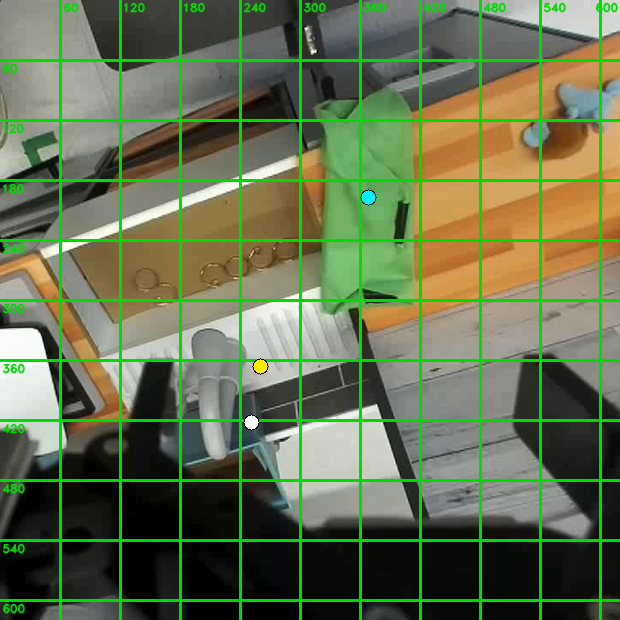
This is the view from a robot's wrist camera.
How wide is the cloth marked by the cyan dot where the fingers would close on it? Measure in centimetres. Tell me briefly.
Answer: 9.4 centimetres or so.
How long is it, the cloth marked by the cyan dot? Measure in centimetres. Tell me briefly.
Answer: Somewhere around 22.9 centimetres.
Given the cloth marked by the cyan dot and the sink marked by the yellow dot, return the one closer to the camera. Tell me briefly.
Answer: Looks like the cloth.
